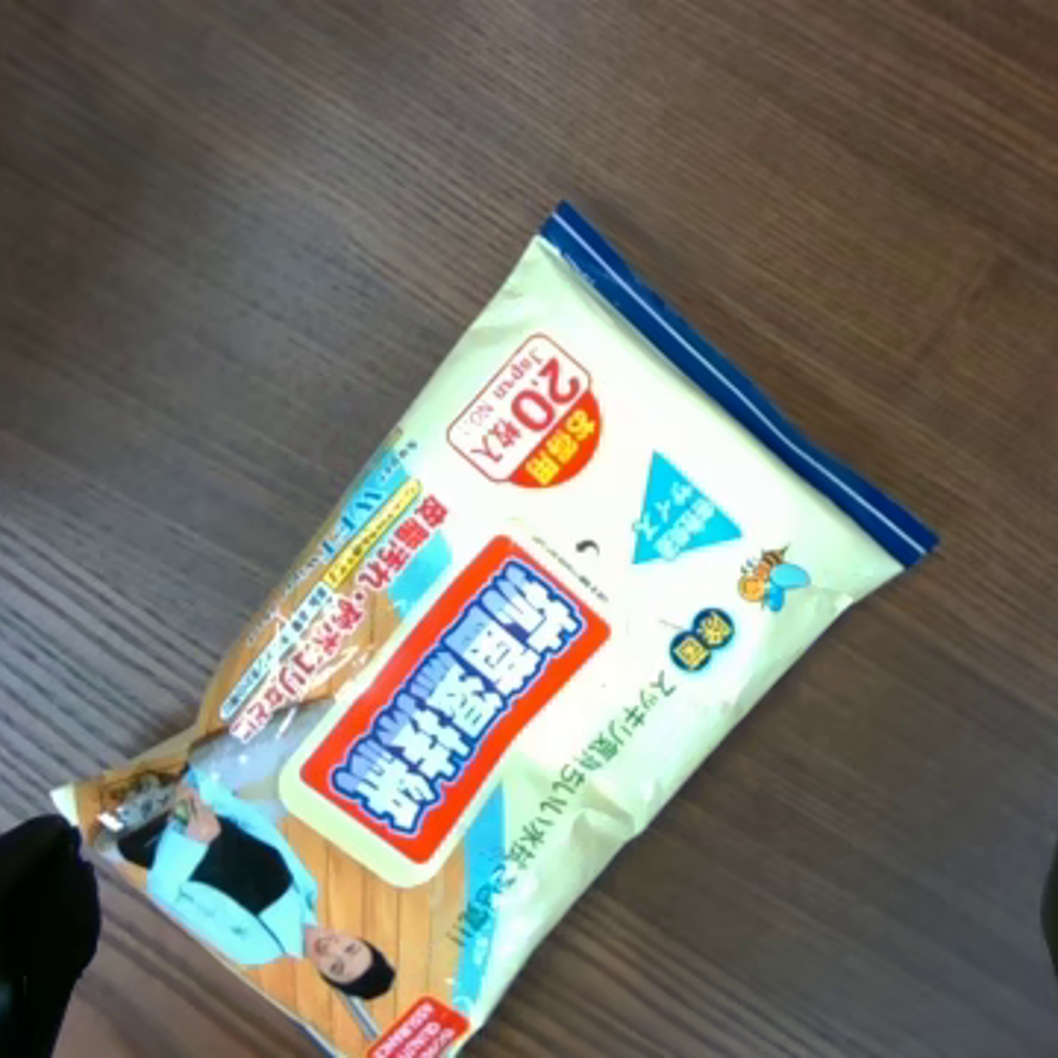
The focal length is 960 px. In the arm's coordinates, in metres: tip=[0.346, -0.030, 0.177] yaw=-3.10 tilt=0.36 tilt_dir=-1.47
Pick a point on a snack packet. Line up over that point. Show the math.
Snack packet: at (601, 545)
Going straight down, the gripper lands at: (581, 599)
Gap right in the image ≈ 0.006 m
Gap up in the image ≈ 0.015 m
Image right, in the arm's axes = (cos(yaw), sin(yaw)) = (cos(-3.10), sin(-3.10)) = (-0.999, -0.042)
Image up, in the arm's axes = (-sin(yaw), cos(yaw)) = (0.042, -0.999)
Move = gap right × image right + gap up × image up = 0.006 × (-0.999, -0.042) + 0.015 × (0.042, -0.999) = (-0.005, -0.015) m
Target = tip + move = (0.346, -0.030) + (-0.005, -0.015) = (0.341, -0.045) m
Length of the move = √((-0.005)² + (-0.015)²) = 0.016 m
Lined up already (within 0.02 m)? 0.016 < 0.02, so yes
